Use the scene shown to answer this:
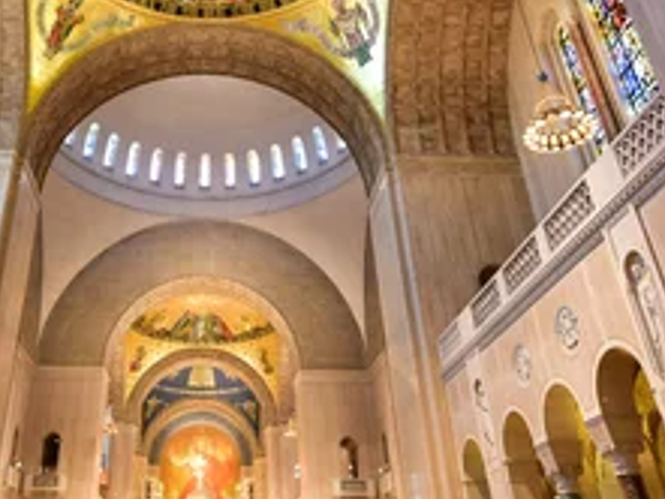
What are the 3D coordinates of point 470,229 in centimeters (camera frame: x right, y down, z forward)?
(226, -45, 1344)

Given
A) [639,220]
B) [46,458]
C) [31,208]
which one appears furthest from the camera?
[46,458]

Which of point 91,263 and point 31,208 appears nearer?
point 31,208

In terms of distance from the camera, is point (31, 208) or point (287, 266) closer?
point (31, 208)

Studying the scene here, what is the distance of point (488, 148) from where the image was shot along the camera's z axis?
14.0 meters

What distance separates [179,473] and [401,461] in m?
26.2

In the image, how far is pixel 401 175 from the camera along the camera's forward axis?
13564 mm

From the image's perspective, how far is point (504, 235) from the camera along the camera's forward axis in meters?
13.4

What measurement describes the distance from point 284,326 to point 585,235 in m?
14.5

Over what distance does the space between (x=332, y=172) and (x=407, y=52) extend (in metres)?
7.42

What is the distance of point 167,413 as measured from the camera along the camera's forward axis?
105ft

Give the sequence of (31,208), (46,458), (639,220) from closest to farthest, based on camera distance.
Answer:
(639,220), (31,208), (46,458)

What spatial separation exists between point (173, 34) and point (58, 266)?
29.2 ft

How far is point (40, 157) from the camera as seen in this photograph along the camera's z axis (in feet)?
45.2

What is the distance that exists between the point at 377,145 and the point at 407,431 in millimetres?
5272

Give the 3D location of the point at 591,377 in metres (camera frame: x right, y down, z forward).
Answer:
(2.59, 1.26, 8.47)

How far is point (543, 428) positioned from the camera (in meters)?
9.61

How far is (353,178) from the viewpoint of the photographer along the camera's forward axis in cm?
2035

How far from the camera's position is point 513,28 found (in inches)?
524

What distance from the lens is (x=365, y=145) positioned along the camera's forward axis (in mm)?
14898

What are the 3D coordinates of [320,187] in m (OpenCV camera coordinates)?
(-0.54, -1.86, 20.74)

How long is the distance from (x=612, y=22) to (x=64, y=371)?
17.0m
